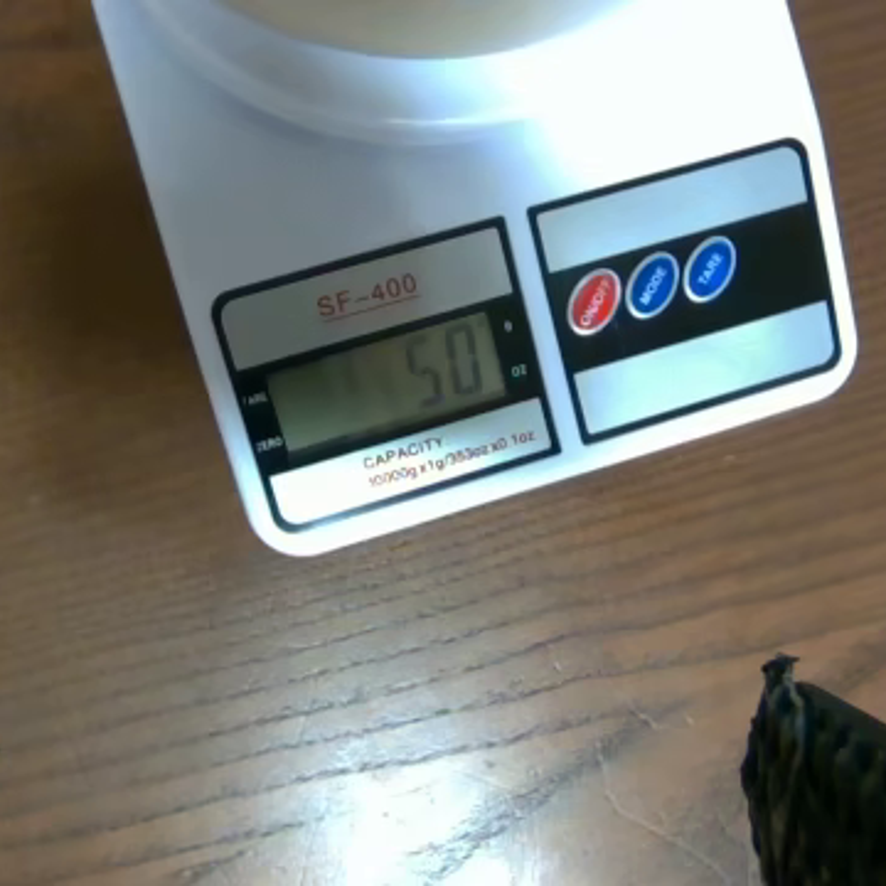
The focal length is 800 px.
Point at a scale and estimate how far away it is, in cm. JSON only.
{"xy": [505, 247], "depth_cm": 17.7}
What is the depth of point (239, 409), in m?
0.173
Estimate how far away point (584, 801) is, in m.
0.200
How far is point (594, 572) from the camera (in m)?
0.200
